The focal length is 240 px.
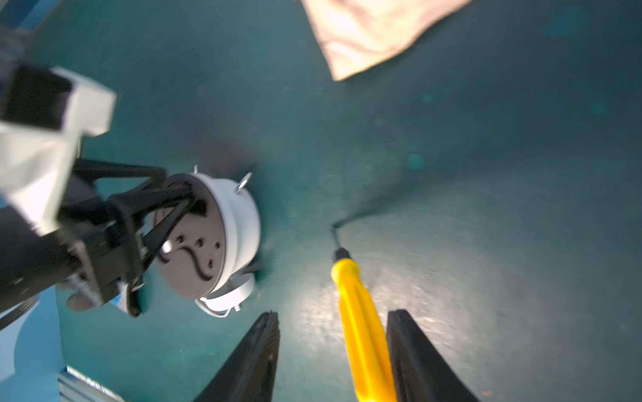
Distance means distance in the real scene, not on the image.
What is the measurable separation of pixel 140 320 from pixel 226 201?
1.045ft

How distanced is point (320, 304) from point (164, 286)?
0.855 ft

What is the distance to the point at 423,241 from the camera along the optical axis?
192 millimetres

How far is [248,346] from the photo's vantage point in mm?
81

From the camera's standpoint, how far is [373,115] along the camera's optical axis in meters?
0.201

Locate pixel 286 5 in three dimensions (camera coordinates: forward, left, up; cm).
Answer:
(23.0, 3.3, 17.8)

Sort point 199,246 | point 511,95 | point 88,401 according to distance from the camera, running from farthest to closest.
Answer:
point 88,401, point 199,246, point 511,95

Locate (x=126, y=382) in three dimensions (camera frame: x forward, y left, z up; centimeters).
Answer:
(44.6, 34.1, -29.7)

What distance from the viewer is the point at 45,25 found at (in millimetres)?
490

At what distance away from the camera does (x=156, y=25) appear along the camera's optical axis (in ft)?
1.066

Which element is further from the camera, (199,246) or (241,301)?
(241,301)

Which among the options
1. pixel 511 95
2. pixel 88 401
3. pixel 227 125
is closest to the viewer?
pixel 511 95

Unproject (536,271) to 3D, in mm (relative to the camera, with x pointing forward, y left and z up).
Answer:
(160, -146, -44)

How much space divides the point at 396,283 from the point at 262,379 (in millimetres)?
149

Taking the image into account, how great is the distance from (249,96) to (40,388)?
0.814 meters

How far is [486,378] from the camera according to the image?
18.0cm

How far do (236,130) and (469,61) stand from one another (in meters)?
0.229

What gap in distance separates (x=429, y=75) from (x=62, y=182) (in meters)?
0.256

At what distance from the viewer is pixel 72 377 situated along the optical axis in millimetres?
566

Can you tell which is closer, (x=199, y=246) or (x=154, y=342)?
(x=199, y=246)

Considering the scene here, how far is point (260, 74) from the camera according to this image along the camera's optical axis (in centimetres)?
25.2

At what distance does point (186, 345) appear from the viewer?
352 mm

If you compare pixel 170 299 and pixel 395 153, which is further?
pixel 170 299
